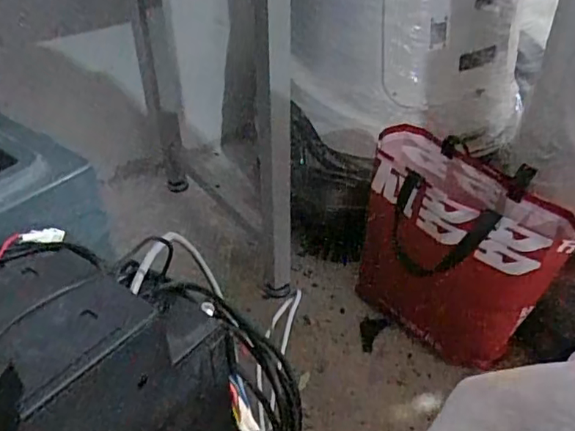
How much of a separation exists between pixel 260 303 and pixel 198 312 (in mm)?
781

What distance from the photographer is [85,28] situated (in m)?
1.13

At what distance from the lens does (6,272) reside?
303 millimetres

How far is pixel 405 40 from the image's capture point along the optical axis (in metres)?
1.01

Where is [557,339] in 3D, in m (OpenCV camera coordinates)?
(0.415, 0.192, 0.853)

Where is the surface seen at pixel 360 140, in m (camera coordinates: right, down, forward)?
(0.148, -0.152, 1.128)

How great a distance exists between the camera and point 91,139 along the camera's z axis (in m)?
1.33

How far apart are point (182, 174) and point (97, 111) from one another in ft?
0.82

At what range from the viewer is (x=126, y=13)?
1183 mm

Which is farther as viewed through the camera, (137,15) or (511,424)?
(137,15)

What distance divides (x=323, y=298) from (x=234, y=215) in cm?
28.4

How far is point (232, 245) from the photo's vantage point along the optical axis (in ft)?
4.08

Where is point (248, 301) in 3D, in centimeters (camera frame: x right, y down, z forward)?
(-7.6, 17.1, 111.2)

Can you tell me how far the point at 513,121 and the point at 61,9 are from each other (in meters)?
0.94

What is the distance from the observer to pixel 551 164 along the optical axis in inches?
32.33

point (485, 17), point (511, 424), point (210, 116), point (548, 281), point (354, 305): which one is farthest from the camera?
point (210, 116)

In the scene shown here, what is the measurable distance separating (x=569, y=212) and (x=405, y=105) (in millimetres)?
387

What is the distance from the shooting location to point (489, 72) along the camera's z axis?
1083mm

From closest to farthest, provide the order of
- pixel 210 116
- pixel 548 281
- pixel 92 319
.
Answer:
pixel 92 319 < pixel 548 281 < pixel 210 116

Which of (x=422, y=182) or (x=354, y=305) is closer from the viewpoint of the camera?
(x=422, y=182)

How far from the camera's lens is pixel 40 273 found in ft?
0.99

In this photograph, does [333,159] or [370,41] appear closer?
[370,41]

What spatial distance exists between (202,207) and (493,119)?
658 mm
